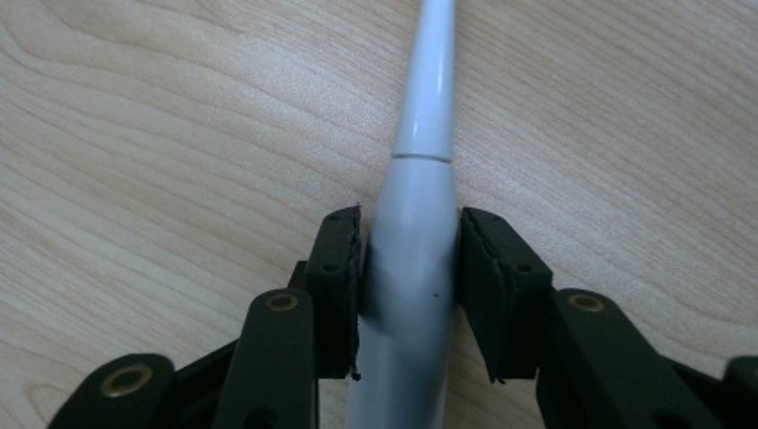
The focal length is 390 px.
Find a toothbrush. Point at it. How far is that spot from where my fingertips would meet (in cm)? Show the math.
Where the fingertips would meet: at (409, 236), depth ≈ 11.2 cm
Toothbrush: at (395, 399), depth ≈ 8.3 cm
Ahead = object depth − fingertip depth = 8.3 − 11.2 = -2.9 cm
Right of the fingertips ≈ -0.5 cm
Down from the fingertips ≈ 3.3 cm
Straight-line distance = √(ahead² + right² + down²) = √((-2.9)² + (-0.5)² + 3.3²) = 4.4 cm
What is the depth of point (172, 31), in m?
0.12
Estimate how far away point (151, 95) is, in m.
0.12
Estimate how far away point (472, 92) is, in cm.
11.1
